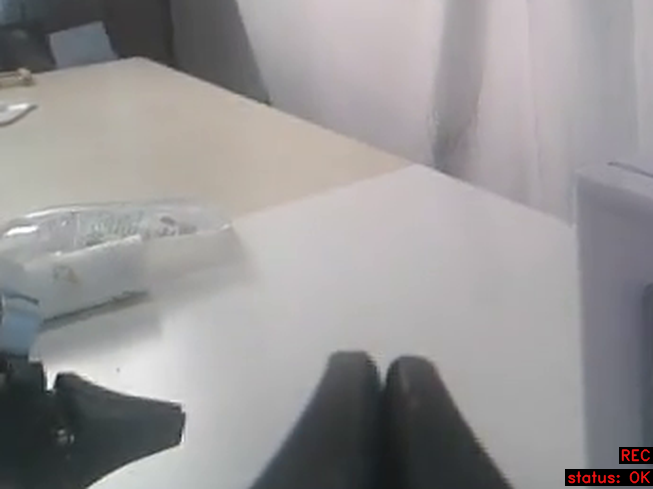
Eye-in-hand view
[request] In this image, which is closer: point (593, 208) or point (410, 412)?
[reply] point (410, 412)
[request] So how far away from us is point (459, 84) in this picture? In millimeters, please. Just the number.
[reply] 1392
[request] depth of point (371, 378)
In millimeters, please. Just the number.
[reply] 110
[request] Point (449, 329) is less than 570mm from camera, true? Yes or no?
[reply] no
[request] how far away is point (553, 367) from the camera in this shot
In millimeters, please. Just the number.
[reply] 852
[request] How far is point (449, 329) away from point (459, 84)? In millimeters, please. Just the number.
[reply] 568
